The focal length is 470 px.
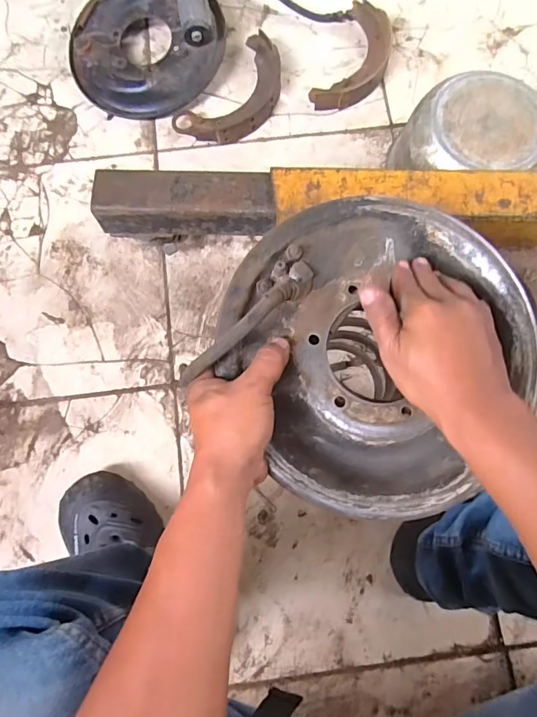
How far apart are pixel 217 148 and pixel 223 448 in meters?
0.615

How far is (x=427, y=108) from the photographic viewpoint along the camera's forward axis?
66.8 centimetres

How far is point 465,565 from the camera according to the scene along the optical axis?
525 mm

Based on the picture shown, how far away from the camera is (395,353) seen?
352 mm

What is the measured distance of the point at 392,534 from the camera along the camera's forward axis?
65.5 centimetres

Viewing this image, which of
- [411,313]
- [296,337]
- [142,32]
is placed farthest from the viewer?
[142,32]

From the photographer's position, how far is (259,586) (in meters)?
0.640

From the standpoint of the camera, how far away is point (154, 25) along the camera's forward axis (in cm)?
83.1

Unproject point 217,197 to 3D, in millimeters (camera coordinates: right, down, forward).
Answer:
(-65, -202, 595)

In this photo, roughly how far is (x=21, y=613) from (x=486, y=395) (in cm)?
32.9

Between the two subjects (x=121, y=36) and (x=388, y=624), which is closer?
(x=388, y=624)

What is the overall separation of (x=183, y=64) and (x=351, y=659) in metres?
0.929

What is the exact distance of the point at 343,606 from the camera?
2.077 ft

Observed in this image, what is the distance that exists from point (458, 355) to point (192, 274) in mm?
506

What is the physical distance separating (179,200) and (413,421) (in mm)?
395

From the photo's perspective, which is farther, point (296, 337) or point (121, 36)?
point (121, 36)

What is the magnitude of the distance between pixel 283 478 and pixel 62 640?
17.9cm

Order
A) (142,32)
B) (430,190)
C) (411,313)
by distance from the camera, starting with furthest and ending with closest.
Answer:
(142,32)
(430,190)
(411,313)

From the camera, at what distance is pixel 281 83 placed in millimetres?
816

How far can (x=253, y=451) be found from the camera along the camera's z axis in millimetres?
341

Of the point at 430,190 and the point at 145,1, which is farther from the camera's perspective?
the point at 145,1

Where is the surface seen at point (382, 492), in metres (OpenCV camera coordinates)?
(0.091, 0.108, 0.380)

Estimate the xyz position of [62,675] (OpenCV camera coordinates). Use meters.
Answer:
(-0.119, 0.183, 0.274)
